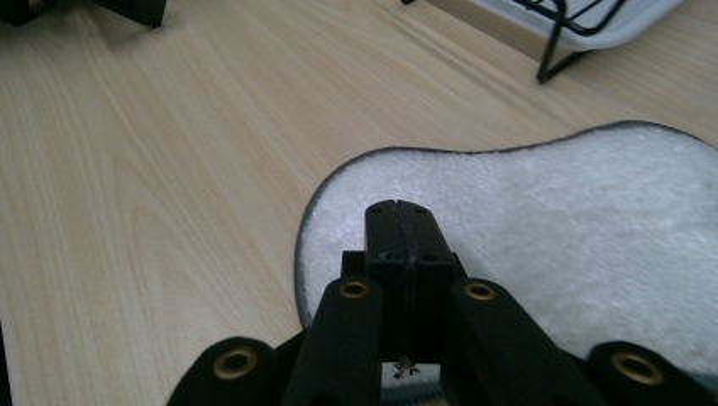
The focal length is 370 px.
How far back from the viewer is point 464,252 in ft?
0.477

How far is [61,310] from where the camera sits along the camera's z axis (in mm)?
160

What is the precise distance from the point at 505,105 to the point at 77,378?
220 millimetres

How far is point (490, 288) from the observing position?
7.1 cm

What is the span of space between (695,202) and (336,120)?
0.514 feet

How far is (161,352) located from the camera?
5.66 inches

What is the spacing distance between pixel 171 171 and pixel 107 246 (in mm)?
47

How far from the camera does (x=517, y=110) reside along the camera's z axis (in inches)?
6.99

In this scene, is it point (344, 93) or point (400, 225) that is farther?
point (344, 93)

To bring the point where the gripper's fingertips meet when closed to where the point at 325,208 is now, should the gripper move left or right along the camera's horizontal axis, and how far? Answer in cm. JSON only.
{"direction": "left", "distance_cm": 2.3}

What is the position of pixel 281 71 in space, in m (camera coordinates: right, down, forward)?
(-0.045, -0.078, 0.218)

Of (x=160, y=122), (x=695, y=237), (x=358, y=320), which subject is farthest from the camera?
(x=160, y=122)

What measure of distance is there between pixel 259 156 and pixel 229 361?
0.470 ft

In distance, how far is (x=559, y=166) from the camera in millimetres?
159

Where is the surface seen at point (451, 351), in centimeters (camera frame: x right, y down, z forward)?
(1.8, 2.9, 7.1)

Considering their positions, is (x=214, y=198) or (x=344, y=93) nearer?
(x=214, y=198)

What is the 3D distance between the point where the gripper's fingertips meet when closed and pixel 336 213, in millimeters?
55

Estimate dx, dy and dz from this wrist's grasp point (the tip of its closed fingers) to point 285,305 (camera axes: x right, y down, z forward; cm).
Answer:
(-3.8, 3.4, 3.4)

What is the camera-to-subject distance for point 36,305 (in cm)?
16.3

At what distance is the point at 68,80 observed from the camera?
250 mm

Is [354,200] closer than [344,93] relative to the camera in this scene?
Yes

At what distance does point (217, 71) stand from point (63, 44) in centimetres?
14.8

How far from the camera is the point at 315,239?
15.9cm

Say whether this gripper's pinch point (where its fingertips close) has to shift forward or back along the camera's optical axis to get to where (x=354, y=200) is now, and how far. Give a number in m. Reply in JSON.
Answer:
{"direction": "forward", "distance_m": 0.053}

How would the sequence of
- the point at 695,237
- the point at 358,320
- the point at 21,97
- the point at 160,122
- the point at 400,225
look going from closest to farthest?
the point at 358,320
the point at 400,225
the point at 695,237
the point at 160,122
the point at 21,97

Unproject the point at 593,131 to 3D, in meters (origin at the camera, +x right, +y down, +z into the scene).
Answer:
(0.106, -0.032, 0.166)

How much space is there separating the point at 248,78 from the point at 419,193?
0.130m
